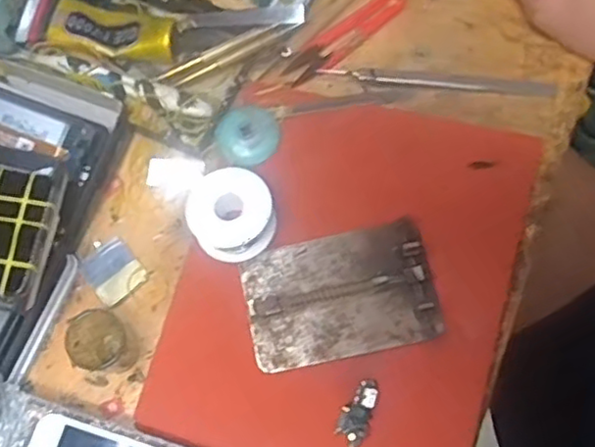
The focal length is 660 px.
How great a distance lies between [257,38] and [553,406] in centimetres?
32.0

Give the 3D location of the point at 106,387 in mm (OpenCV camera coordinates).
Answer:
(-127, 109, 417)

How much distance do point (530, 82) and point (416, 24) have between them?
0.089m

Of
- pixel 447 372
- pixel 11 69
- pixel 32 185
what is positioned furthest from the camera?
pixel 11 69

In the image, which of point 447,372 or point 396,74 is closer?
point 447,372

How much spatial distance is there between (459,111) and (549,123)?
0.058 metres

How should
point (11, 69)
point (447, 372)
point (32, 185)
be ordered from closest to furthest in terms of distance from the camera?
point (32, 185) < point (447, 372) < point (11, 69)

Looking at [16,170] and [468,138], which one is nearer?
[16,170]

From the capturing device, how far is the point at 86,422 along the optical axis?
14.98 inches

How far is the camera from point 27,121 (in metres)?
0.443

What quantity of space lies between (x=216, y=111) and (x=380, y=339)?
193 mm

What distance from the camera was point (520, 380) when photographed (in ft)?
1.507

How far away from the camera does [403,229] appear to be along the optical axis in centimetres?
42.5

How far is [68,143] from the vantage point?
0.439 metres

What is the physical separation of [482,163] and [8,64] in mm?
337

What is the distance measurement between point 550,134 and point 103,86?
0.302m

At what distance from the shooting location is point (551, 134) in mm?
454

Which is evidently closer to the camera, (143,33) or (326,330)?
(326,330)

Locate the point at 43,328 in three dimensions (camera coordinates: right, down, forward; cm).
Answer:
(-17.1, 7.1, 42.4)

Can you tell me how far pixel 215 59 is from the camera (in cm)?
47.2

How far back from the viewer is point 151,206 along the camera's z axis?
45.8 centimetres

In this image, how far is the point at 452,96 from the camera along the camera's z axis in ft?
1.549

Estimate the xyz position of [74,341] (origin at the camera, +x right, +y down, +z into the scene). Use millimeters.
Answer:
(-136, 72, 387)
